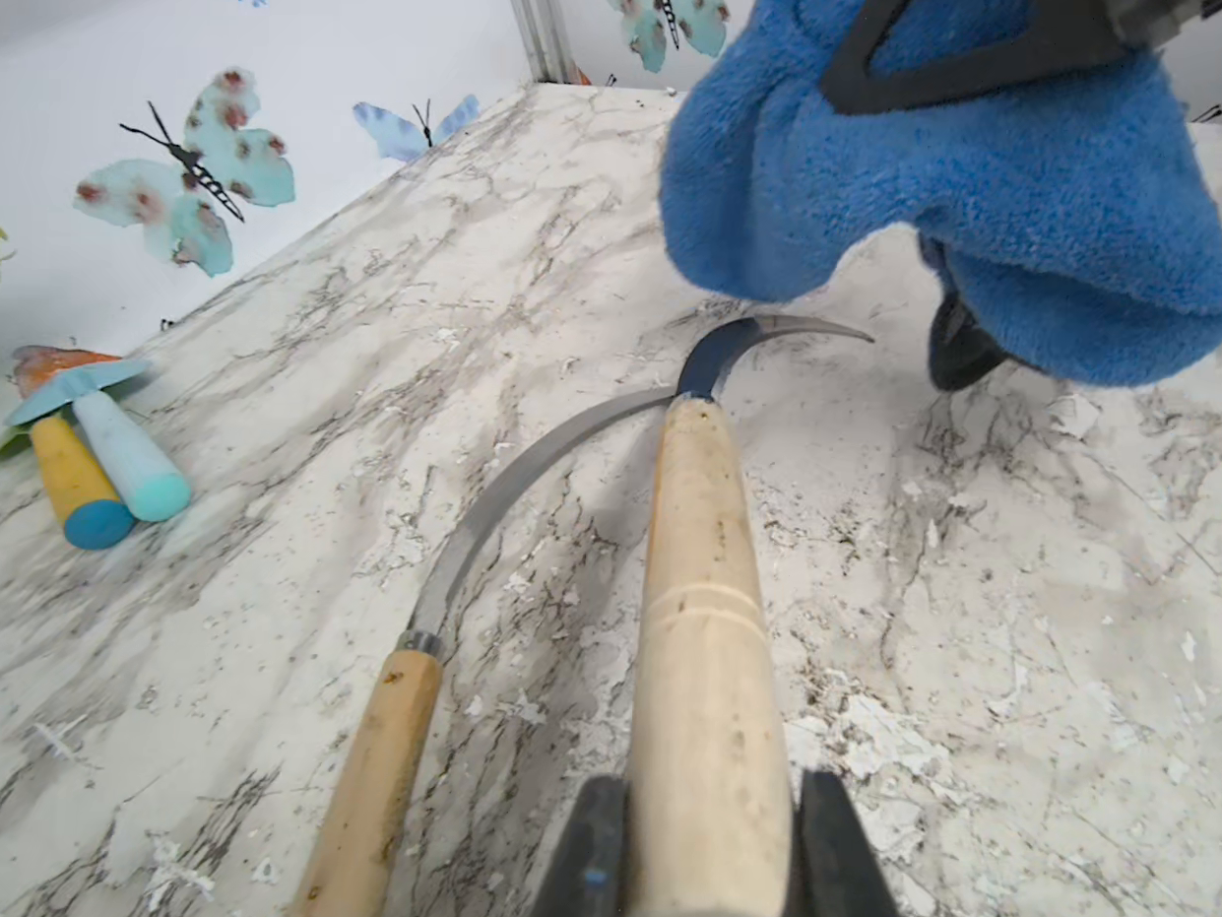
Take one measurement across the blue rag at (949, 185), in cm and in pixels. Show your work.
Physical size ≈ 15.9 cm
Endpoints: (728, 47), (1212, 350)
Apparent size = √((1212 - 728)² + (350 - 47)²) = 571 px
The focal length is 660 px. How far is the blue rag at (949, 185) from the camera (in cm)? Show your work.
Distance = focal length × physical size / apparent size = 660 × 15.9 / 571 = 18.4 cm
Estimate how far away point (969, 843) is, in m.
0.19
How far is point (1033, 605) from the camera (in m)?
0.24
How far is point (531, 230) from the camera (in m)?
0.47
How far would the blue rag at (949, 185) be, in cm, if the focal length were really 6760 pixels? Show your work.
Distance = focal length × physical size / apparent size = 6760 × 15.9 / 571 = 188.2 cm
